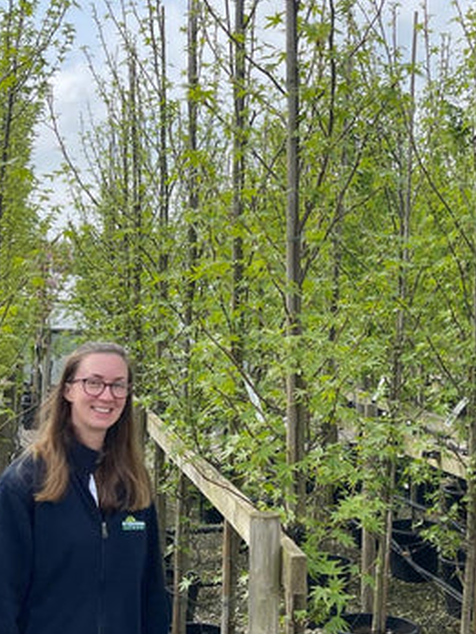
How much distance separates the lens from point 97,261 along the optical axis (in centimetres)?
725

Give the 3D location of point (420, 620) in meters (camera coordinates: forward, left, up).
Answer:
(6.72, -1.42, -2.36)

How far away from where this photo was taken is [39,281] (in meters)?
3.44

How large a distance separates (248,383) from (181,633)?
2536 mm

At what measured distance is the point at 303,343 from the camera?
3.03 m

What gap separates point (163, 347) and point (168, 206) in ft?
3.14

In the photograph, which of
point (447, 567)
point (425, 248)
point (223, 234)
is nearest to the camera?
point (223, 234)

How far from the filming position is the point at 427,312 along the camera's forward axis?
5.05 meters

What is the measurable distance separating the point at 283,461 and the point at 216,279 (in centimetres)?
88

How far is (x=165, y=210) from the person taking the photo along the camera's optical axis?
17.6ft

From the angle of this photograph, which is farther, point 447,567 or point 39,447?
point 447,567

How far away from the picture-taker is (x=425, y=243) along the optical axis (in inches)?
168

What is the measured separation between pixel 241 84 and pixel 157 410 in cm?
331

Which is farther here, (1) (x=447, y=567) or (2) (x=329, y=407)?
(1) (x=447, y=567)

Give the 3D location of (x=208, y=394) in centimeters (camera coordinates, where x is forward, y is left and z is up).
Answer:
(347, 11, -31)

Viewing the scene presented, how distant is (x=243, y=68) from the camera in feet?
13.2

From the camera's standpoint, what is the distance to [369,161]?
3199 millimetres

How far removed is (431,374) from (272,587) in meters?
3.13

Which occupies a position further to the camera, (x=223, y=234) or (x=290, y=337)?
(x=223, y=234)

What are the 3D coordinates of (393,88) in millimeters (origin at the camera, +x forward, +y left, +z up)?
(3233, -589, 872)

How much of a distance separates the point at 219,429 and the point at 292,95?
198 cm

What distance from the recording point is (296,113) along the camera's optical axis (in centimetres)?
309

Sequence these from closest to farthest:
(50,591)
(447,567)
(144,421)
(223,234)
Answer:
(50,591)
(223,234)
(144,421)
(447,567)
